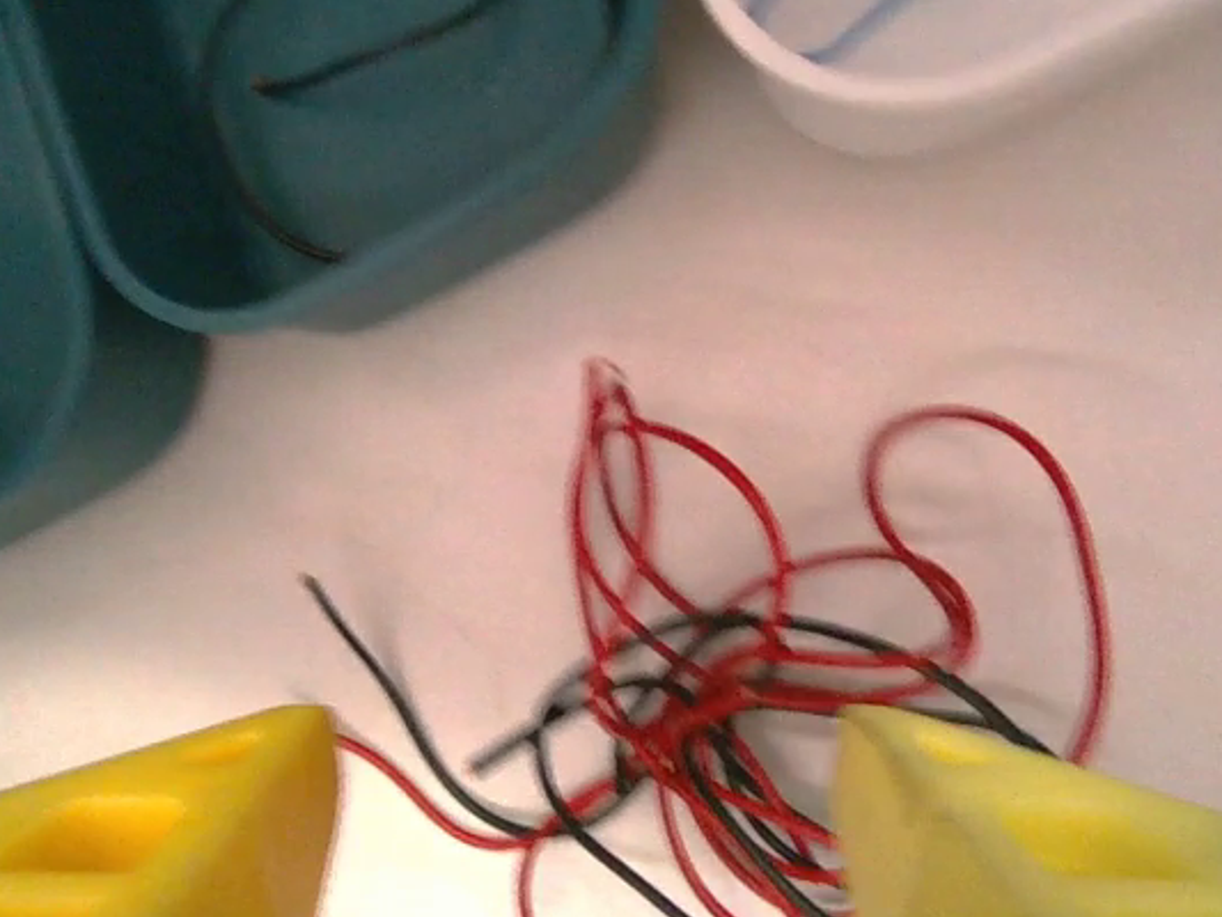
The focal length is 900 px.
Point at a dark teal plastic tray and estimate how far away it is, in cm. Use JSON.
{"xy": [445, 154], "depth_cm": 28.0}
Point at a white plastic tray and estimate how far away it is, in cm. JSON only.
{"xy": [1005, 28], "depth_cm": 23.8}
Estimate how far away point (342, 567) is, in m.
0.280
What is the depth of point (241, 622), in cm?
28.7
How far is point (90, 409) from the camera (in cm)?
24.1
